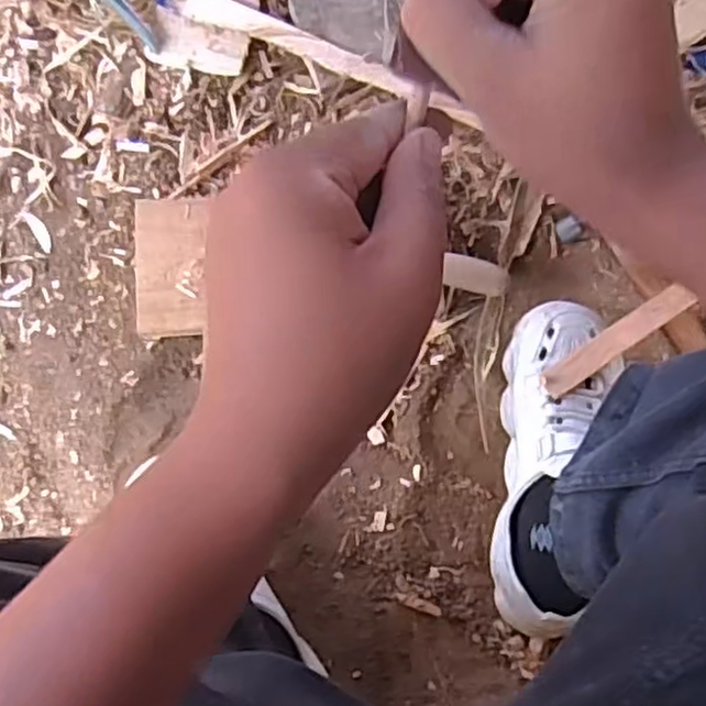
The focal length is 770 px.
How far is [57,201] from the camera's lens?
0.746 m

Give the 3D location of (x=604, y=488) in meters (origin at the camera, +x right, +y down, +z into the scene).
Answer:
(0.171, 0.092, 0.519)

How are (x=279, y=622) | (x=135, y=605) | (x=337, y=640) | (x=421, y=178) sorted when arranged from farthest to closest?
(x=337, y=640), (x=279, y=622), (x=421, y=178), (x=135, y=605)

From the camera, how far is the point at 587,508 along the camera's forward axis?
53.9cm

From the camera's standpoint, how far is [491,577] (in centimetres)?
68.5

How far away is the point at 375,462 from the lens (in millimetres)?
703

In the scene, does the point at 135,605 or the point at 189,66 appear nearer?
the point at 135,605

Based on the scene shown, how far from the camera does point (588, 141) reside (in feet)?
0.833

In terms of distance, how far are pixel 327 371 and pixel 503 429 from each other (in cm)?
51.4

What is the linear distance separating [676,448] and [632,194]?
0.266m

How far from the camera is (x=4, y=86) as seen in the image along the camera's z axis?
0.757m

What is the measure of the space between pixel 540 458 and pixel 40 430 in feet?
1.510

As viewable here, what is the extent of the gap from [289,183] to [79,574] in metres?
0.126

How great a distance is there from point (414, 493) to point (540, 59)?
0.494 meters

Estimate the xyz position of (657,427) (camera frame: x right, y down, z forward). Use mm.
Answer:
(195, 47, 488)

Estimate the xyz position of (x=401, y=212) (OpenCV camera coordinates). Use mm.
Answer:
(16, -45, 244)

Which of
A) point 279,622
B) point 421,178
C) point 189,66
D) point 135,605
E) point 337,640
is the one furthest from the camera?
point 189,66

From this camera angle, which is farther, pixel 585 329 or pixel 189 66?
pixel 189 66

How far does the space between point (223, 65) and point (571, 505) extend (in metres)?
0.507

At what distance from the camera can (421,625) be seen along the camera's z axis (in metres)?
0.679

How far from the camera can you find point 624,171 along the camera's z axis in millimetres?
255

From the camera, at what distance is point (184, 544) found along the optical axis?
0.212 meters

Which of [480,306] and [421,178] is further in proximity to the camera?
[480,306]
